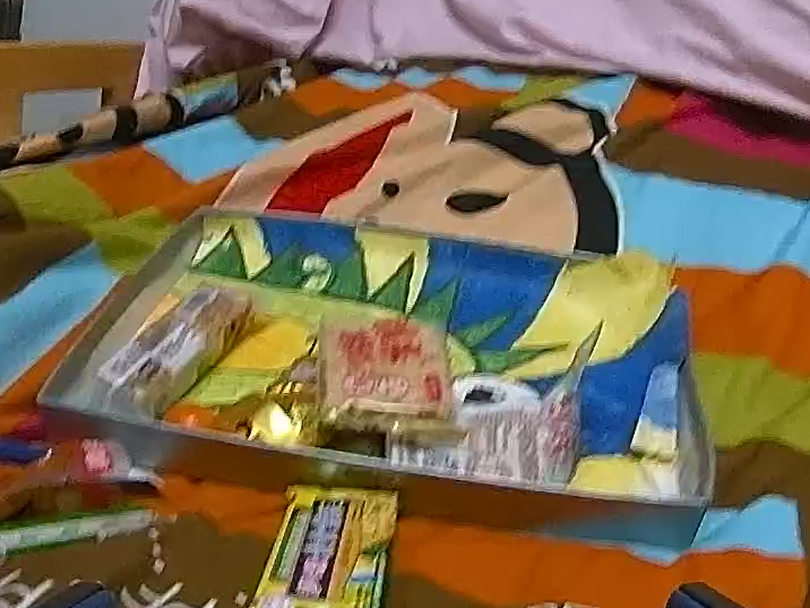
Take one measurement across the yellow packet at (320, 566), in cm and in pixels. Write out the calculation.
Actual size ≈ 5.1 cm
Endpoints: (267, 562), (386, 572)
Apparent size = √((386 - 267)² + (572 - 562)²) = 119 px
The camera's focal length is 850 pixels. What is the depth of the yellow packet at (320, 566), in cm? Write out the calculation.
Depth = focal length · actual size / apparent size = 850 · 5.1 / 119 = 36.4 cm
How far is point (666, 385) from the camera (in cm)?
49.4
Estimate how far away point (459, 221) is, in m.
0.63
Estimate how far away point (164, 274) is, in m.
0.58
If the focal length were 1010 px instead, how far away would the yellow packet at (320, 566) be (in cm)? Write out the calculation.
Depth = focal length · actual size / apparent size = 1010 · 5.1 / 119 = 43.3 cm
